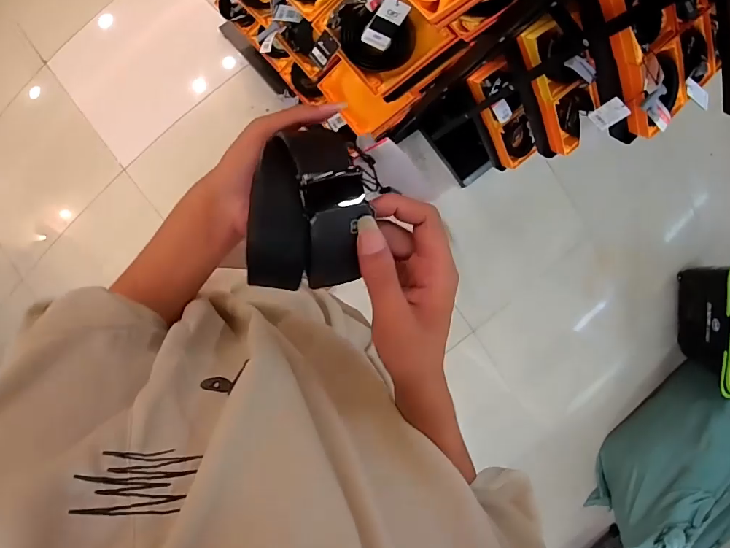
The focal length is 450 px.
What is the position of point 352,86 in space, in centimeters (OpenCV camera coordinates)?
(-1.7, -38.5, 87.1)

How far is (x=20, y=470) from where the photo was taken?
149mm

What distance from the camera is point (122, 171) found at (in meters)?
1.332

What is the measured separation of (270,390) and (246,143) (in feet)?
0.583

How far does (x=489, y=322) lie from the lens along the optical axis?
61.01 inches

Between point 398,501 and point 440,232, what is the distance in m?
0.174

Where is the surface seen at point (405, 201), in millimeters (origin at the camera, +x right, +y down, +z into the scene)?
(25, -44, 274)

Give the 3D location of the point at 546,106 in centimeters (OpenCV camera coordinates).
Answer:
(38.8, -35.3, 84.8)

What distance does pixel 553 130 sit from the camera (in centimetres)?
88.5

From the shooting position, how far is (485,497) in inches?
15.68

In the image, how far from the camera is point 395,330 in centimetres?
28.3

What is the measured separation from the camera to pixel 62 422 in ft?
0.615

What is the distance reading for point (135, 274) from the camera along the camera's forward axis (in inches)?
13.05

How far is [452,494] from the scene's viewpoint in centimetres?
29.7
